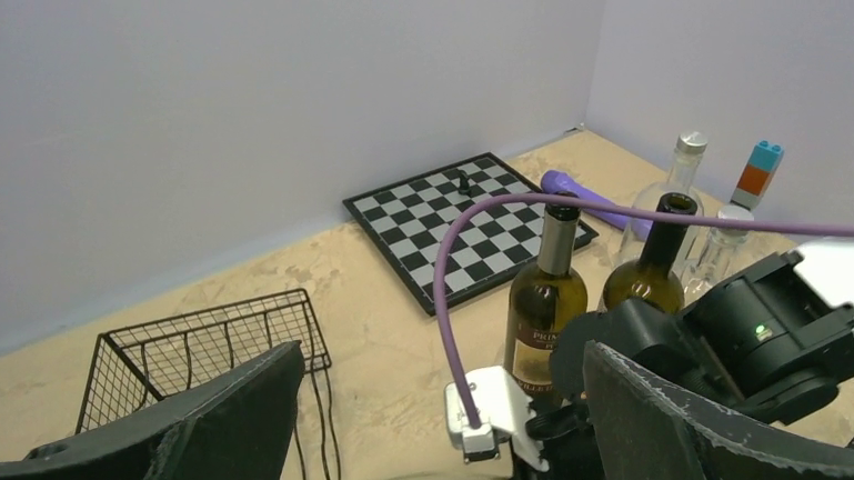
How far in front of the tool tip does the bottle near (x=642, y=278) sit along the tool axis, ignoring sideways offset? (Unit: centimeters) 19.5
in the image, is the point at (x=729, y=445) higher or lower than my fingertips lower
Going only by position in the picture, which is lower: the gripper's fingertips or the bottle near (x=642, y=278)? the gripper's fingertips
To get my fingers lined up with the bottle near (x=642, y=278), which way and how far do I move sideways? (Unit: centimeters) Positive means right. 16.3
